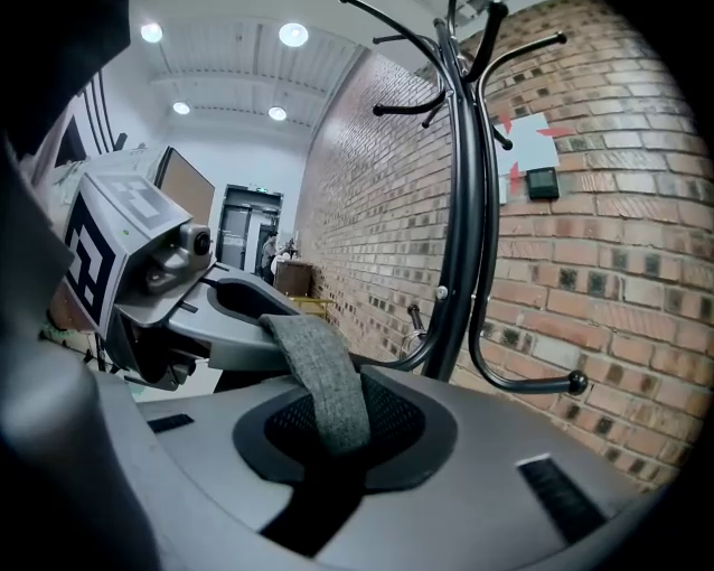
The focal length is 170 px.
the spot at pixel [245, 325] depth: 9.1 centimetres
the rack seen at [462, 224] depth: 13.5 centimetres
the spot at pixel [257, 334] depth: 8.9 centimetres
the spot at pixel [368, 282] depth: 100.0 centimetres
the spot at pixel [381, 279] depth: 89.8 centimetres
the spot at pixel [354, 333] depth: 109.8 centimetres
